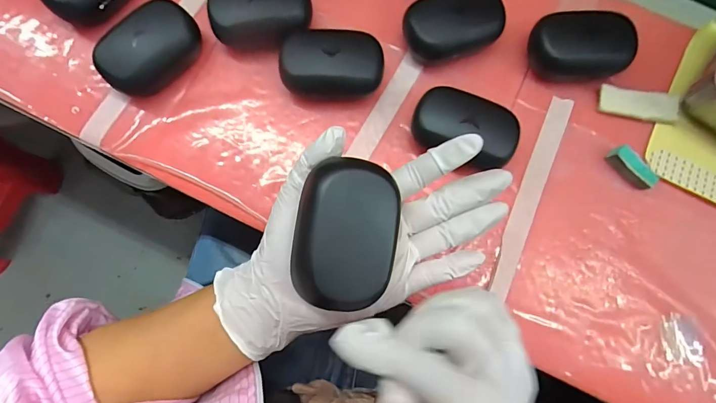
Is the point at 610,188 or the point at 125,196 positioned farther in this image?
the point at 125,196

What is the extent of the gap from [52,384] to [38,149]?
1.124 metres

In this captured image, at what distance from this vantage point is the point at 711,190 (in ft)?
1.040

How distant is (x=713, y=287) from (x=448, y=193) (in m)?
0.258

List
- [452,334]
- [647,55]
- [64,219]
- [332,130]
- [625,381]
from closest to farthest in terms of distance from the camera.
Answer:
[452,334] < [332,130] < [625,381] < [647,55] < [64,219]

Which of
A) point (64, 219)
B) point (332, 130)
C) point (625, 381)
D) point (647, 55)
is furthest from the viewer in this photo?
point (64, 219)

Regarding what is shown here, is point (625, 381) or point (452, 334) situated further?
point (625, 381)

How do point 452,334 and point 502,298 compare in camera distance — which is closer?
point 452,334

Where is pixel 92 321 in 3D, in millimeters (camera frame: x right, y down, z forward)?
(-200, 90, 282)

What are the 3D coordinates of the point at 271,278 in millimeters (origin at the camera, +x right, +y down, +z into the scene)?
(-52, 46, 224)

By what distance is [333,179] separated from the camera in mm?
200

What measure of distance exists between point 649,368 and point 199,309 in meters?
0.349

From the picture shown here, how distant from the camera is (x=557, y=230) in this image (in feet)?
1.033

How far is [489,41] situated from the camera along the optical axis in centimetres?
32.5

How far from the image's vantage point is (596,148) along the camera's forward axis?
12.91 inches

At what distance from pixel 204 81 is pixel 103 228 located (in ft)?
3.381

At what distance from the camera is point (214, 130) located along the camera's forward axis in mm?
323

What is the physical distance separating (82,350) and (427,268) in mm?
220

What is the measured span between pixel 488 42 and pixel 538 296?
0.723 ft

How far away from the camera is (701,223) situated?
1.018 feet

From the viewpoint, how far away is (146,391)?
0.730 ft

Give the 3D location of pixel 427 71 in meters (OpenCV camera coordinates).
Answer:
(0.063, -0.117, 0.336)

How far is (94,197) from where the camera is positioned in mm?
1115
